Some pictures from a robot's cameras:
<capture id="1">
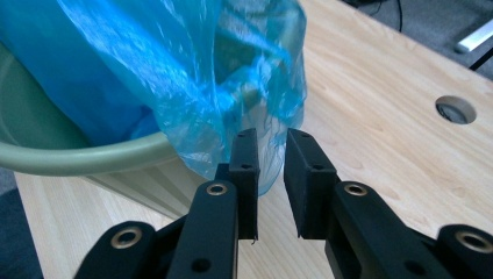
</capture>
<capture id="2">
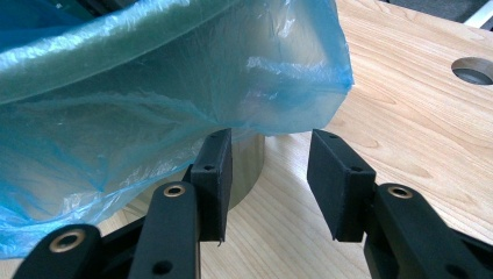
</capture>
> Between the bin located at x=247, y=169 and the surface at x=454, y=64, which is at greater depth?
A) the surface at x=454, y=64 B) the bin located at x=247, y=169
A
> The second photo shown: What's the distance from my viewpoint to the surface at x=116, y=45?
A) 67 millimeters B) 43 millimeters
A
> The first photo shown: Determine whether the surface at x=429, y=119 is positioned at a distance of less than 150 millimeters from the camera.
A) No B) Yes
A
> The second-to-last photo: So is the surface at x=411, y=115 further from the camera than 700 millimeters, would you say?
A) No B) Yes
A
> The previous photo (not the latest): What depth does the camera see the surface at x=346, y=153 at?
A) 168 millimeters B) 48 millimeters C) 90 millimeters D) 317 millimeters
D
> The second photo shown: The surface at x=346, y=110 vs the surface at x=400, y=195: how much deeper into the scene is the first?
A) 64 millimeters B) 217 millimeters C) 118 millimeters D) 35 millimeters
B
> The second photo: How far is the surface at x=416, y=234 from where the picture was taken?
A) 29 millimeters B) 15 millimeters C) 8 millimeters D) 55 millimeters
D
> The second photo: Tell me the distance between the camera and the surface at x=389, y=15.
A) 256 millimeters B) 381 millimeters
B
